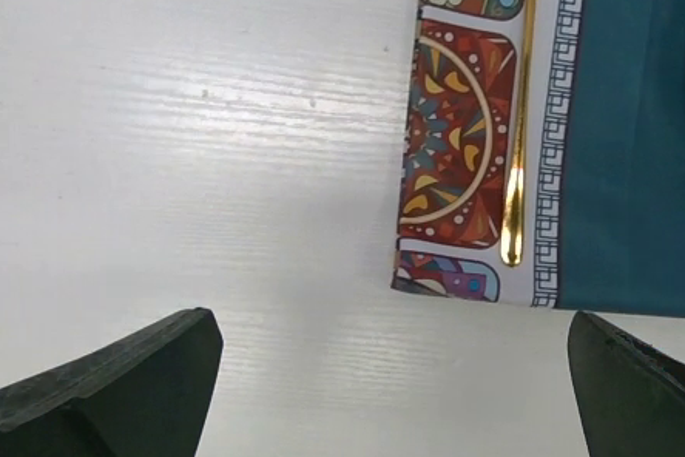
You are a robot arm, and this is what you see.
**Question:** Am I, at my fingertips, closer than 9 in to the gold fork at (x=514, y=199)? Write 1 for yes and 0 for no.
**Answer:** 1

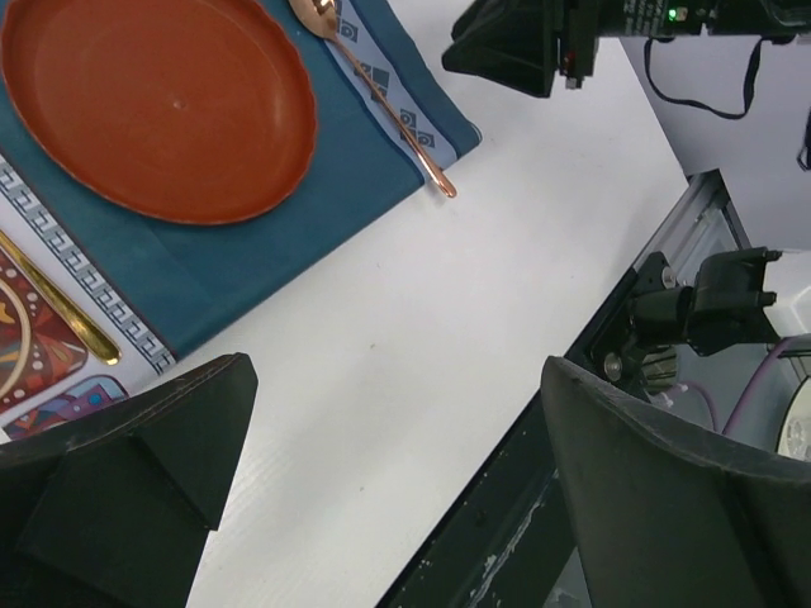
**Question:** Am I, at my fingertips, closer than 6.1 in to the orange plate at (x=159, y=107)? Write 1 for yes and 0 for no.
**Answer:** 0

